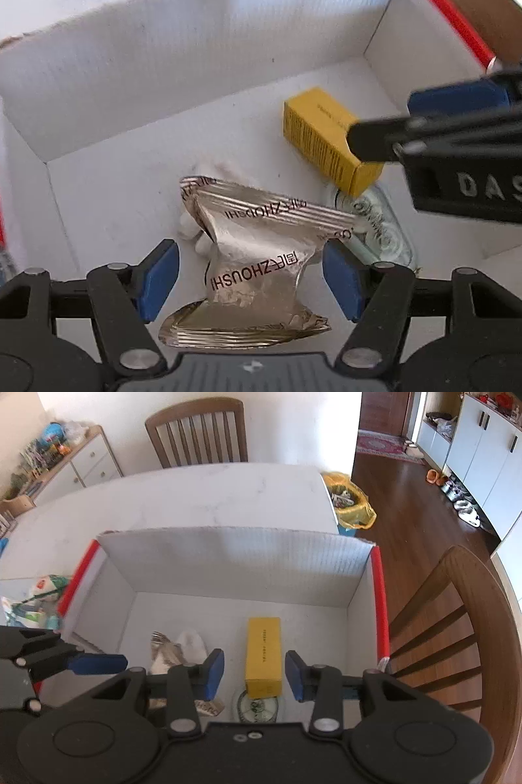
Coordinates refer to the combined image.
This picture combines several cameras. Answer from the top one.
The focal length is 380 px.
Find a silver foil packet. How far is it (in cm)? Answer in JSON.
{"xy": [255, 260], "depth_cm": 18.4}
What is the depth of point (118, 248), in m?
0.233
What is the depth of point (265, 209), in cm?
19.7
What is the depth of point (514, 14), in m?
0.369
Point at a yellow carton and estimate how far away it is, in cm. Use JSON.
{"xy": [324, 135], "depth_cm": 23.1}
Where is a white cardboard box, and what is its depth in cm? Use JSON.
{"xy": [204, 32], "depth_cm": 22.7}
